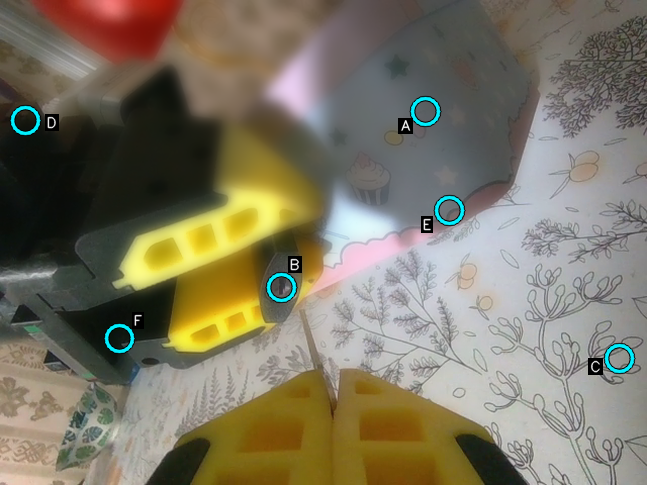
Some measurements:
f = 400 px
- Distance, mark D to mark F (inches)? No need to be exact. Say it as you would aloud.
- three inches
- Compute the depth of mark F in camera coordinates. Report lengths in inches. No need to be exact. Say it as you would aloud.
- five inches
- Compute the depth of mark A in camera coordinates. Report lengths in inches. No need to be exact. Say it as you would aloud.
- five inches
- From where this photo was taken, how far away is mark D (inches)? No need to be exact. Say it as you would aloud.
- four inches
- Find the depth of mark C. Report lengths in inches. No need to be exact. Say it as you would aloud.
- five inches
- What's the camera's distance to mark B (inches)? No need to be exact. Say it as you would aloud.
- five inches
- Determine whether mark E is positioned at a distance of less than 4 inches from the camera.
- no
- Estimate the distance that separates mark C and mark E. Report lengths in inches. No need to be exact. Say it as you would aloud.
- three inches
